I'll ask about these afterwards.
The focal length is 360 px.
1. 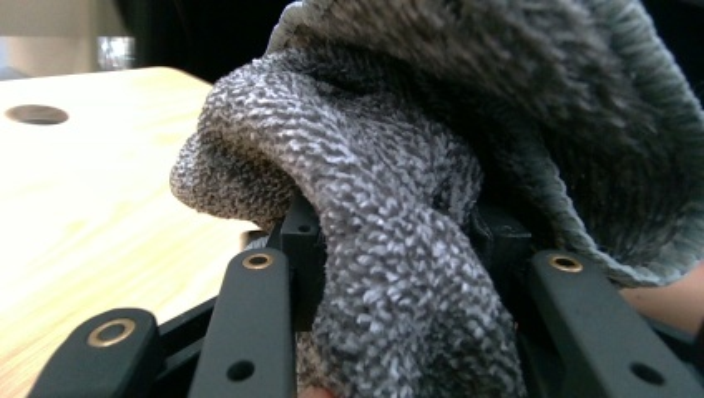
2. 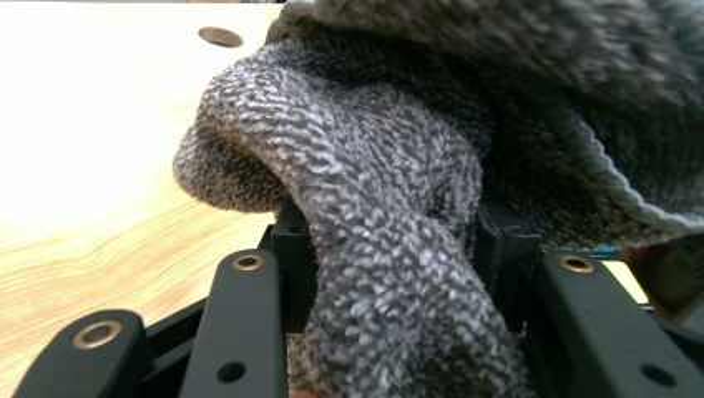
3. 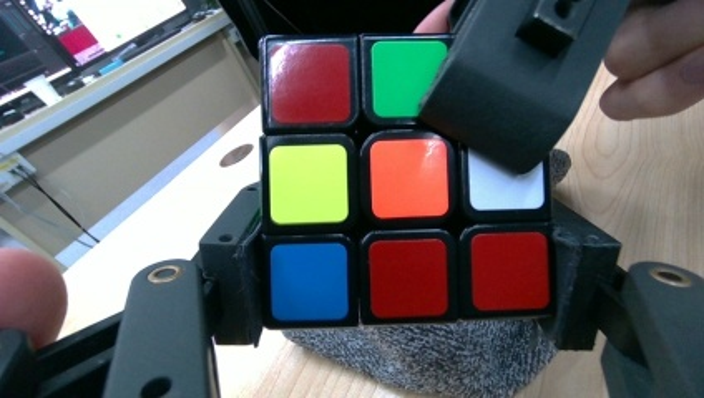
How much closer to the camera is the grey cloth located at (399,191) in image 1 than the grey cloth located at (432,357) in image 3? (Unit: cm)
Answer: 7.3 centimeters
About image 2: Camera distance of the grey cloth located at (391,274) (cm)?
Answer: 6.7 centimeters
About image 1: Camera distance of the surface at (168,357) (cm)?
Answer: 6.6 centimeters
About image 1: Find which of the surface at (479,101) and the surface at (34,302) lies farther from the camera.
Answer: The surface at (34,302)
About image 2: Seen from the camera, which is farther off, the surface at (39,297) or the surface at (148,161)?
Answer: The surface at (148,161)
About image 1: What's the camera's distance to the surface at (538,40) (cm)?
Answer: 6.5 centimeters
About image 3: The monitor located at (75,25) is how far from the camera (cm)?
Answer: 157.1 centimeters
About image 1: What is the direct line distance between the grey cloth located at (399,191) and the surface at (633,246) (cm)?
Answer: 6.0 centimeters
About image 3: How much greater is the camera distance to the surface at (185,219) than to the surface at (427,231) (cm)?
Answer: 30.5 centimeters
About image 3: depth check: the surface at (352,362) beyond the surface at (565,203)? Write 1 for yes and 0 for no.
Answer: 0
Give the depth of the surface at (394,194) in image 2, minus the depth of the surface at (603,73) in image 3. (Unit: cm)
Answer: -21.8 centimeters
